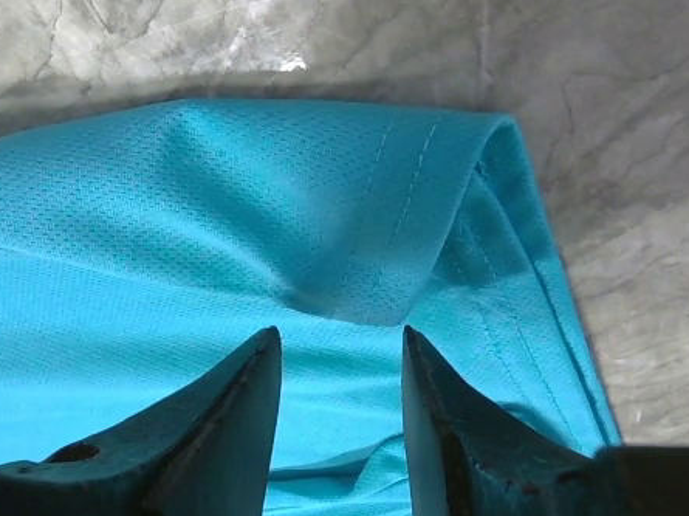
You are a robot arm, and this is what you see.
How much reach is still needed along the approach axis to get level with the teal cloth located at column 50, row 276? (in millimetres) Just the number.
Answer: 17
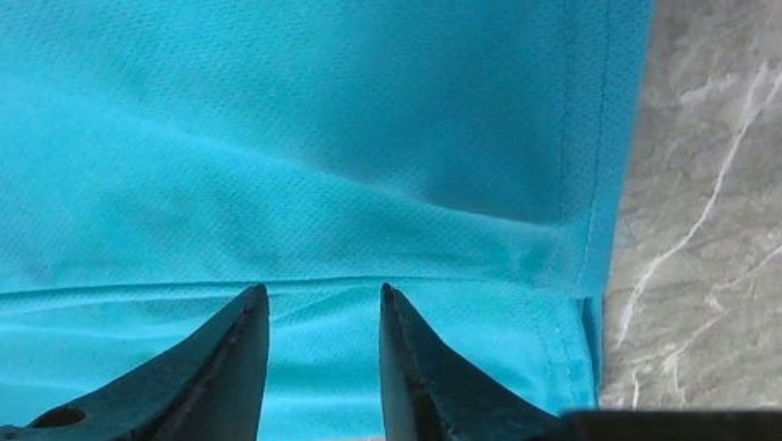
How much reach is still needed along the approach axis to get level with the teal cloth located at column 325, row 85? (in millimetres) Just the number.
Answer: 44
